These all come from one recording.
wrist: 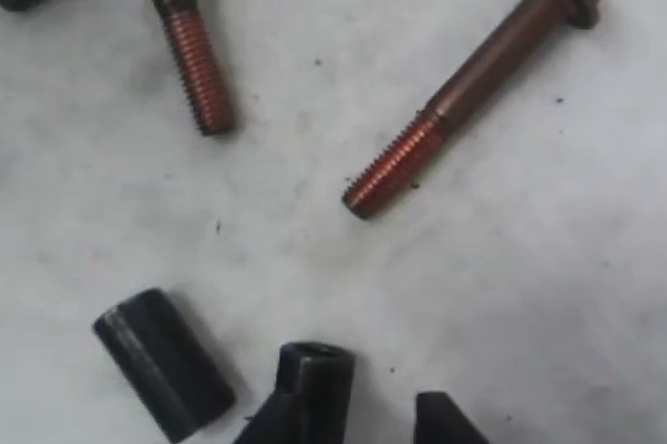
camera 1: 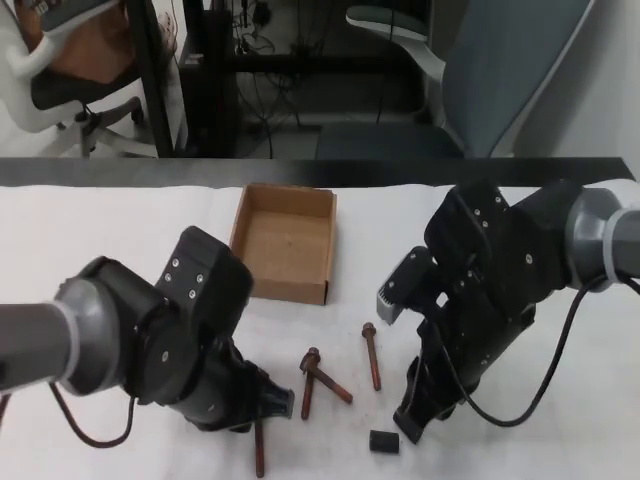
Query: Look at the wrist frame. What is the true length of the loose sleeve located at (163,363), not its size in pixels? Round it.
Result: Estimated 3 cm.
